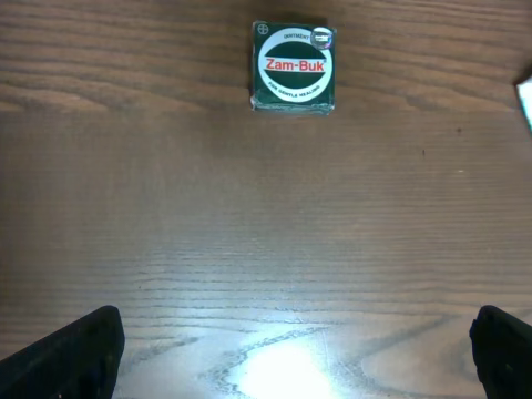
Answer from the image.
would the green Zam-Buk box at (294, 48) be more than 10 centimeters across nope
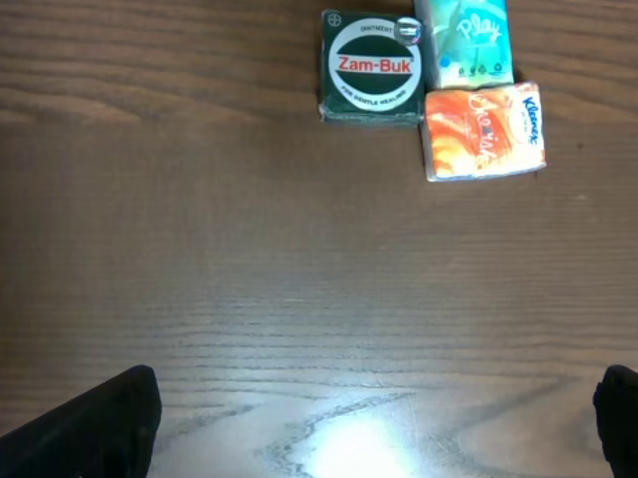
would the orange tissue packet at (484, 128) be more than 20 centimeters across nope
